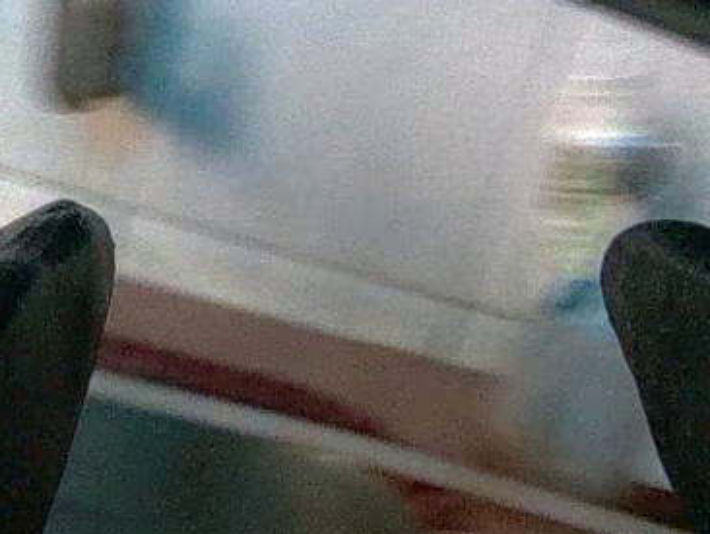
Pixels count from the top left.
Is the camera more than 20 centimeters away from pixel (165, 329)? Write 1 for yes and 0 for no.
1

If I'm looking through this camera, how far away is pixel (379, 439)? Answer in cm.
36.3 centimeters.

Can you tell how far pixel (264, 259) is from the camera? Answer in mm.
433 millimeters.

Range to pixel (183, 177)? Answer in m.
0.411 meters.

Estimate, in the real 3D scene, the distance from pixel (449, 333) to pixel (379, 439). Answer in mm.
113 millimeters.

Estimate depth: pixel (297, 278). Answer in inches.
17.3 inches.

